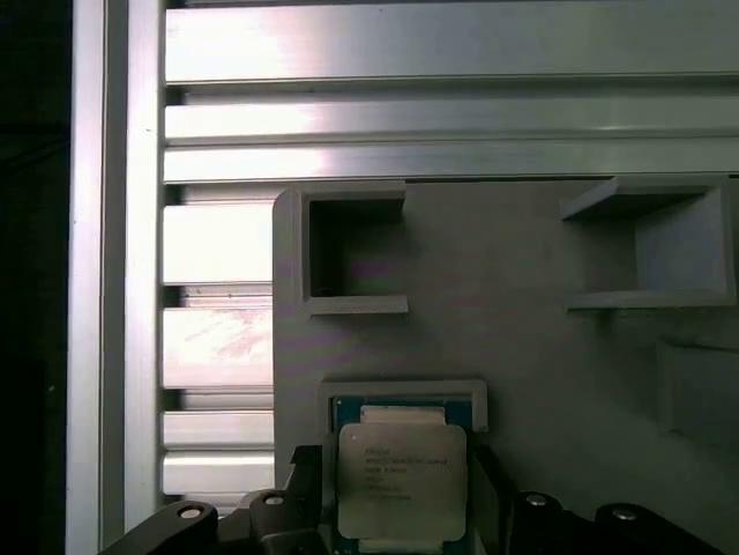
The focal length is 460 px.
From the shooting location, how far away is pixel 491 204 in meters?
0.172

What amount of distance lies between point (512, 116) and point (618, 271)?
0.072 meters

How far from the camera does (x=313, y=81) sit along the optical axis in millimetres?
181

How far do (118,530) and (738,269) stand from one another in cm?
23.3

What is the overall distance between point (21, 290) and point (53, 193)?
0.232 meters

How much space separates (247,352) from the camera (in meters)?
0.177

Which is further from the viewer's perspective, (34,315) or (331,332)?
(34,315)

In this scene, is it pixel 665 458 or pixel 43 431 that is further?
pixel 43 431

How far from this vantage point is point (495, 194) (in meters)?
0.172

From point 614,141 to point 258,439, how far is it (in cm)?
18.0

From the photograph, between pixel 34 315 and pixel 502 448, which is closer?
pixel 502 448

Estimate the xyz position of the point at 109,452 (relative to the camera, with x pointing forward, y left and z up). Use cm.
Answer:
(17.5, 10.0, -6.6)

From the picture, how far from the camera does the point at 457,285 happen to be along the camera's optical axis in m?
0.170

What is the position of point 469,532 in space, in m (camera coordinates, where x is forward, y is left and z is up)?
(0.149, -0.033, -0.082)

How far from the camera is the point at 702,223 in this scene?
13.4cm

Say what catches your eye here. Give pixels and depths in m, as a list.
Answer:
- cpu [401, 480]: 0.145 m

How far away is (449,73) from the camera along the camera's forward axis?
0.590 ft

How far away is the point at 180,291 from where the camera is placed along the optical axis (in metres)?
0.181
